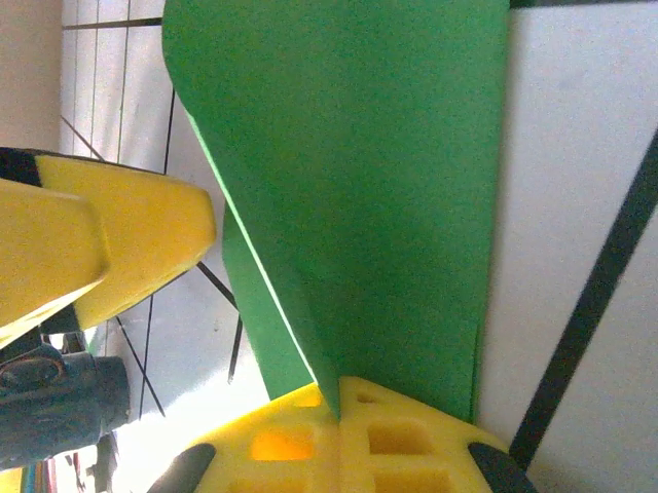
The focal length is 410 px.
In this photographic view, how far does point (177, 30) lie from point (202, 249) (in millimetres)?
60

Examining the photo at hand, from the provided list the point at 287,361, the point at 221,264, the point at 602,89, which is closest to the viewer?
the point at 602,89

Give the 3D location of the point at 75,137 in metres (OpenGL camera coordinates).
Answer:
(-0.268, 0.121, -0.426)

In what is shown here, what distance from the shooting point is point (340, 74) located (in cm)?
9.1

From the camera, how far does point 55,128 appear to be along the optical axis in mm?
552

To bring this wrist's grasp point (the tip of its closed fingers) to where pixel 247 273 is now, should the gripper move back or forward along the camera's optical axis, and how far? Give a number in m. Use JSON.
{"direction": "forward", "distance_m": 0.038}

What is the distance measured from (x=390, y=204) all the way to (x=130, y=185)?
0.262ft

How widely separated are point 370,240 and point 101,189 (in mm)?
85

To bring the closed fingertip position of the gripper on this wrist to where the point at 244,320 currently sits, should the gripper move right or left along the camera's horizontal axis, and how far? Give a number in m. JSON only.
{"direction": "left", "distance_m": 0.030}

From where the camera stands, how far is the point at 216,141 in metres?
0.10

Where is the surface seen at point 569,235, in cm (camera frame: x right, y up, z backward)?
(3.9, 0.2, -6.5)

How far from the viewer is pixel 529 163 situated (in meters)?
0.07

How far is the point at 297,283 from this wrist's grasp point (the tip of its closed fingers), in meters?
0.03

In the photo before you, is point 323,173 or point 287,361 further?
point 287,361

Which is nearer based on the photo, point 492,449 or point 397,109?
point 492,449

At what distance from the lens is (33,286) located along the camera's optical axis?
0.07 m

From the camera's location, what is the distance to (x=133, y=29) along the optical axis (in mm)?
251

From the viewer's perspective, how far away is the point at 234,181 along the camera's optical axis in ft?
0.31

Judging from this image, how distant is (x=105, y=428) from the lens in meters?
0.27

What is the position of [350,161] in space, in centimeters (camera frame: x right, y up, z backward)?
(0.5, 2.0, -9.3)

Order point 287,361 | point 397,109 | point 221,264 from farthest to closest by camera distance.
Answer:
point 221,264 > point 287,361 > point 397,109

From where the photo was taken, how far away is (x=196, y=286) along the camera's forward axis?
0.18 metres

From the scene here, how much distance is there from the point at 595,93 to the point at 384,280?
5.1cm

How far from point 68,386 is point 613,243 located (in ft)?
1.00

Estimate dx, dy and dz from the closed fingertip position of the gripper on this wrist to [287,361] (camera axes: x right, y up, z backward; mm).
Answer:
(-14, 2, -26)

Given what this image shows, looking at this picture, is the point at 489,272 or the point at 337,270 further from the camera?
the point at 337,270
